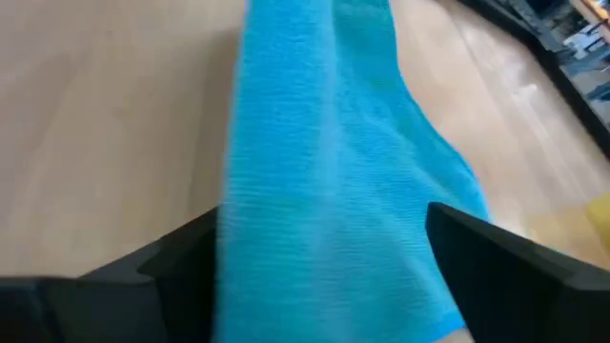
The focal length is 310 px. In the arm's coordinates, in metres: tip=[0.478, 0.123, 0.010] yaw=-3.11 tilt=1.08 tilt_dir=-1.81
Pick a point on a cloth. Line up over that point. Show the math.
Cloth: at (341, 162)
Where the gripper would land: (308, 246)
Error right in the image ≈ 0.012 m
Error up in the image ≈ 0.042 m
Image right, in the arm's axes = (cos(yaw), sin(yaw)) = (cos(-3.11), sin(-3.11)) = (-1.000, -0.032)
Image up, in the arm's axes = (-sin(yaw), cos(yaw)) = (0.032, -1.000)
Move = error right * image right + error up * image up = 0.012 * (-1.000, -0.032) + 0.042 * (0.032, -1.000) = (-0.011, -0.042) m
Goal = tip + move = (0.478, 0.123) + (-0.011, -0.042) = (0.467, 0.081) m
Length of the move = sqrt((-0.011)^2 + (-0.042)^2) = 0.043 m
Lined up already (within 0.02 m)? 0.043 >= 0.02, so no
